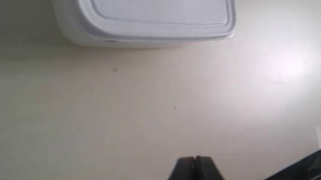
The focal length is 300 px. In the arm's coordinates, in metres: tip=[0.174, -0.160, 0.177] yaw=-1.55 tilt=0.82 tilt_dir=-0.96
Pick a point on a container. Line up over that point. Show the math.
Container: at (145, 3)
Going straight down, the gripper lands at: (48, 145)
Gap right in the image ≈ 0.060 m
Gap up in the image ≈ 0.126 m
Image right, in the arm's axes = (cos(yaw), sin(yaw)) = (cos(-1.55), sin(-1.55)) = (0.021, -1.000)
Image up, in the arm's axes = (-sin(yaw), cos(yaw)) = (1.000, 0.021)
Move = gap right · image right + gap up · image up = 0.060 · (0.021, -1.000) + 0.126 · (1.000, 0.021) = (0.127, -0.057) m
Goal = tip + move = (0.174, -0.160) + (0.127, -0.057) = (0.301, -0.217) m
Distance to move = √(0.127² + (-0.057)²) = 0.139 m
Lined up before moving (within 0.02 m)? 0.139 ≥ 0.02, so no
